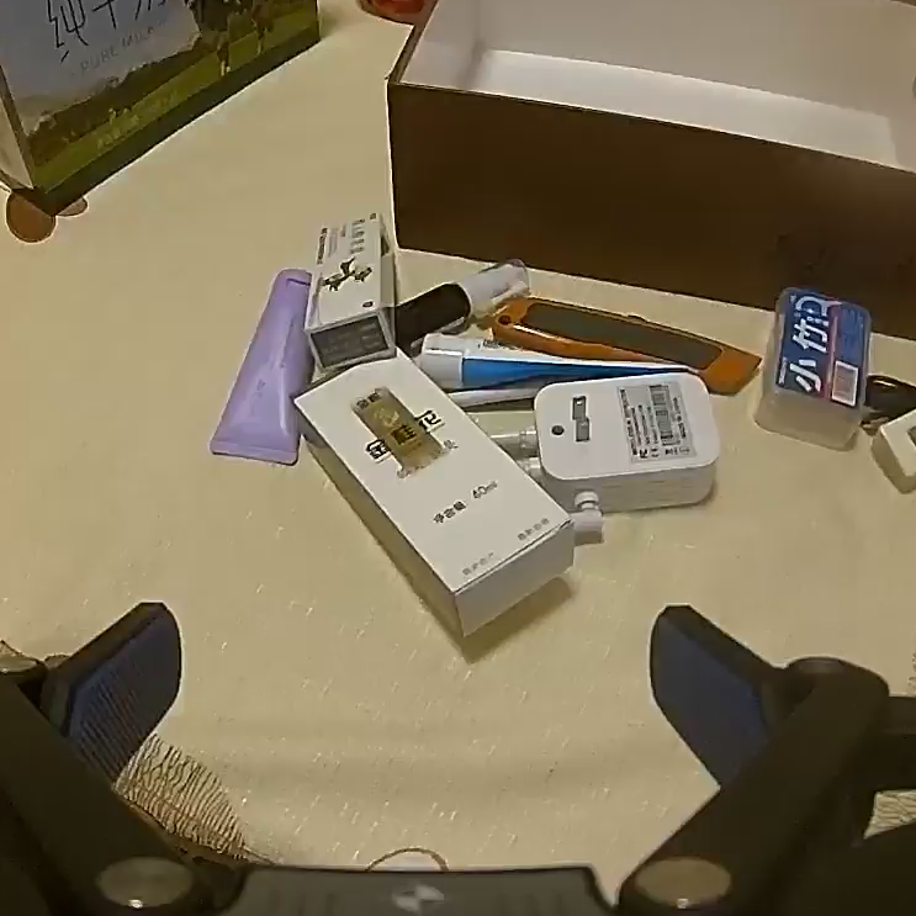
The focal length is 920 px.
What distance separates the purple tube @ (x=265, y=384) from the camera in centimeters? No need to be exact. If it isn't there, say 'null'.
48 cm.
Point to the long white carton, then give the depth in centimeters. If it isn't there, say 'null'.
(x=432, y=501), 39 cm
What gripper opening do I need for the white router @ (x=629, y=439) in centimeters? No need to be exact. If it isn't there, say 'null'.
9 cm.
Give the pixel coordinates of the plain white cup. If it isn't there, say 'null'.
null
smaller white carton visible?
Yes.
